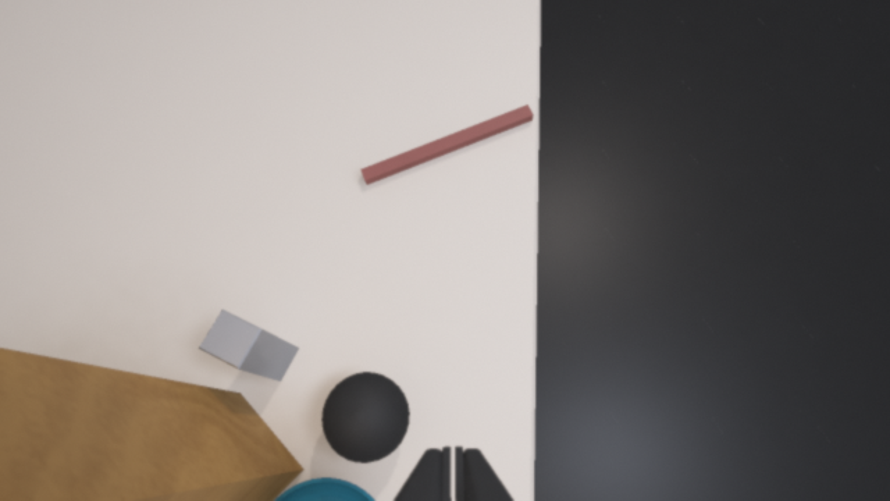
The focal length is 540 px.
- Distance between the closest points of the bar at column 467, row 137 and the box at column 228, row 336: 10.3 cm
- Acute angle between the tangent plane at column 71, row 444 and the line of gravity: 0 degrees
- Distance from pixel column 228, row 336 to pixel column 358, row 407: 6.7 cm
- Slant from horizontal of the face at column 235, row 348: 0 degrees
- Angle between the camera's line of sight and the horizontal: 71 degrees
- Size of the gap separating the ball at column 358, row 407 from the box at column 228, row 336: 3.4 cm
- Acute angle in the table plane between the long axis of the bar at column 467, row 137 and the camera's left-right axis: 22 degrees
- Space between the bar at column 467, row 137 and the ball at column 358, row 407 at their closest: 11.6 cm
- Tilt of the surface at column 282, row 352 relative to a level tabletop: 90 degrees
